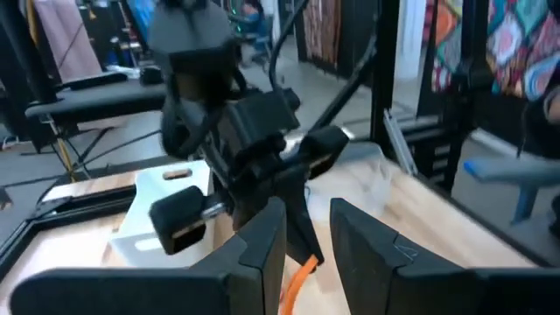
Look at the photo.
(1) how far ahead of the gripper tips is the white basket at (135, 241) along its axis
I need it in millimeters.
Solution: Approximately 221 mm
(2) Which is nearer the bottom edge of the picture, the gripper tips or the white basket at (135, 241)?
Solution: The white basket at (135, 241)
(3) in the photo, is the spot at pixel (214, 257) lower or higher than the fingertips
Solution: Lower
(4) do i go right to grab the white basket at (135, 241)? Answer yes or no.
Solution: No
